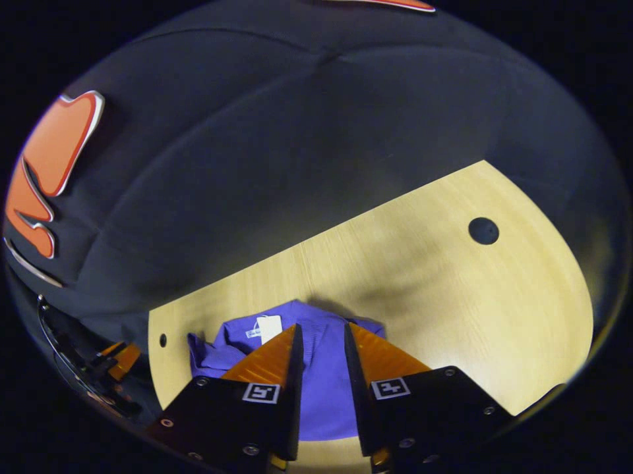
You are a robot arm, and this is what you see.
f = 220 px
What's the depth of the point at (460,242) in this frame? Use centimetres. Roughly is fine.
27 cm.

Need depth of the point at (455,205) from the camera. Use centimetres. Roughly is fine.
30 cm.

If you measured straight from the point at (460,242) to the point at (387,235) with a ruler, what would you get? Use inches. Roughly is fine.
5 in.

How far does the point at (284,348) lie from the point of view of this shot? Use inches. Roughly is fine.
4 in.

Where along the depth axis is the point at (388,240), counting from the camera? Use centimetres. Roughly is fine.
32 cm.

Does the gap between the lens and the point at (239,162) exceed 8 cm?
Yes.

